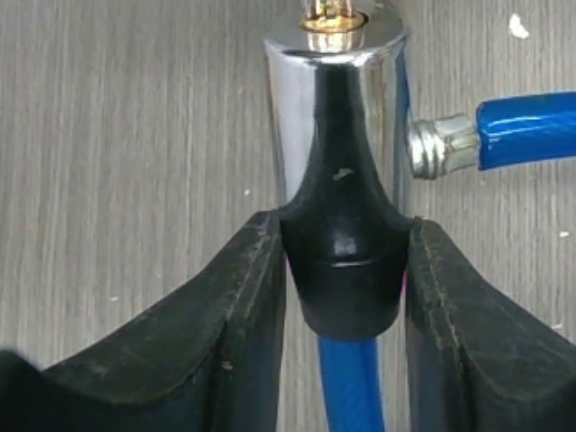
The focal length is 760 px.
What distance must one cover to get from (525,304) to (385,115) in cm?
19.1

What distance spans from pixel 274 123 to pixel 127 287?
23.7cm

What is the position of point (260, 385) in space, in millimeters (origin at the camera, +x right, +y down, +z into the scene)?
(-3, 23, 107)

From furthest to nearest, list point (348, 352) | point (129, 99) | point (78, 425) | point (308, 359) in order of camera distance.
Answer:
point (129, 99)
point (308, 359)
point (348, 352)
point (78, 425)

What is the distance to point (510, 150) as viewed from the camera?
135mm

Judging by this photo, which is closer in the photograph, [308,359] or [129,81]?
[308,359]

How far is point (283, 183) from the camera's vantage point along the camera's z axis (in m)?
0.131

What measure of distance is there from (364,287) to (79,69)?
263 mm

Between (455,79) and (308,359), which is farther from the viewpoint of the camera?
(308,359)

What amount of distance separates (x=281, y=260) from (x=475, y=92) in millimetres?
190

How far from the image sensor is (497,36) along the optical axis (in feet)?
0.960

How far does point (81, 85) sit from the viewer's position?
359mm

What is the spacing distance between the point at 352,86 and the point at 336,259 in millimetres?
32

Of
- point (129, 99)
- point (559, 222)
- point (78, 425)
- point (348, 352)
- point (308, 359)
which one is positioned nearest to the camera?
point (78, 425)

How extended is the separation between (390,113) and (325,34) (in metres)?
0.016

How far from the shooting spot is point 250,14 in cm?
33.0

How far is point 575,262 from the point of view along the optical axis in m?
0.282

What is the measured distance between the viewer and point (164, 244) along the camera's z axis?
13.49 inches

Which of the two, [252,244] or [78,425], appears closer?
[78,425]

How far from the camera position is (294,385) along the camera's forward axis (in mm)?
321

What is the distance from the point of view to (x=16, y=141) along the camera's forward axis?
1.218ft

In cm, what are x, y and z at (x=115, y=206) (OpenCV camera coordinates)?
(-7.7, -0.5, 35.2)

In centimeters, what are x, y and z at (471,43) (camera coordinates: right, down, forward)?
(7.4, -7.0, 29.6)
